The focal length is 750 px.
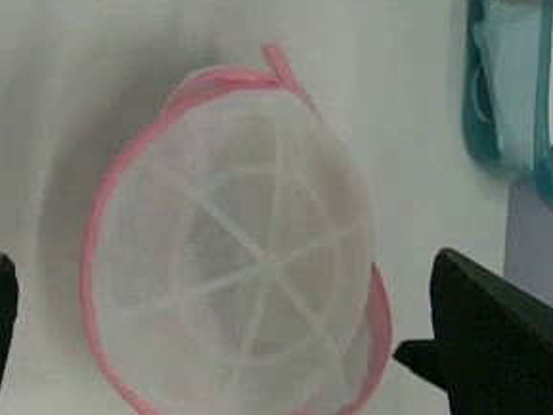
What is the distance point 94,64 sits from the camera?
362mm

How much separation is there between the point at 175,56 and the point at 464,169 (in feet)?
1.32

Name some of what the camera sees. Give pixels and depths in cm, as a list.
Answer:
- bag (234, 276): 33.0 cm

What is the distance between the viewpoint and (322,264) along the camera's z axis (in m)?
0.36

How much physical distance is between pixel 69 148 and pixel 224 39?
0.13 metres

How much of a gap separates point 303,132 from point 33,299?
0.483 ft

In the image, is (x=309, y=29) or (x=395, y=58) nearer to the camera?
(x=309, y=29)

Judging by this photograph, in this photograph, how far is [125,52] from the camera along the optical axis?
37.8 centimetres

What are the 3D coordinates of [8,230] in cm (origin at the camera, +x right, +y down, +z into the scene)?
(-11.9, 1.0, 32.7)

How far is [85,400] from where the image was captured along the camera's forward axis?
0.37 metres

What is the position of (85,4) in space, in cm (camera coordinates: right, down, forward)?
(-9.3, -9.9, 35.5)

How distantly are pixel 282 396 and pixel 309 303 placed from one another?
4.5 cm

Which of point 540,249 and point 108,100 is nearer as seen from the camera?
point 108,100

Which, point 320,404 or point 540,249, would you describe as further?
point 540,249

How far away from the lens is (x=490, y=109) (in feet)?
2.41

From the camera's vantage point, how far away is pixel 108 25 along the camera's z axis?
367 millimetres

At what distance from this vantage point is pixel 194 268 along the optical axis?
1.051ft

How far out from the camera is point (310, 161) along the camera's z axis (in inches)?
14.08
